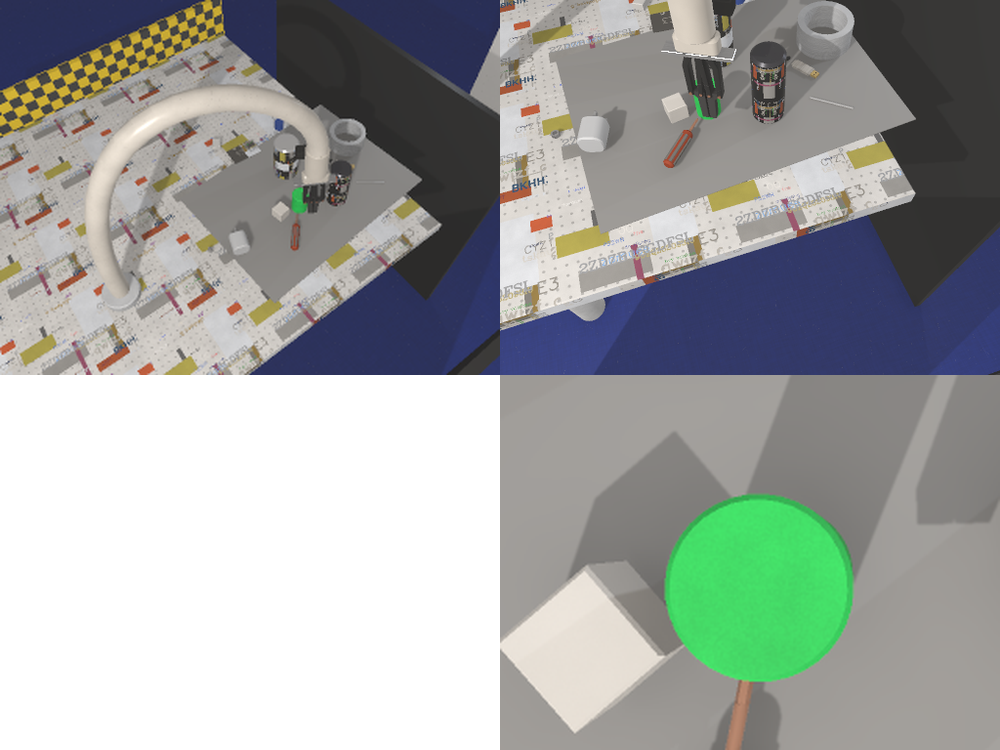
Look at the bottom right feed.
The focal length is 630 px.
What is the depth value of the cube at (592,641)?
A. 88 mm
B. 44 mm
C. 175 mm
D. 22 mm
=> C
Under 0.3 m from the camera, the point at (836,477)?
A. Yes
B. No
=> A
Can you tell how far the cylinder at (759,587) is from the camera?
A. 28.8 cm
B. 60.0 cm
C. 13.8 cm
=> C
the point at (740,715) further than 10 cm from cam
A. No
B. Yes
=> B
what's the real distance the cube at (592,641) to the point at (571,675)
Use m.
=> 0.011 m.
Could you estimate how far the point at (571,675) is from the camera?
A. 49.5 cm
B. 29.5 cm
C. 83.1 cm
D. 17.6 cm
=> D
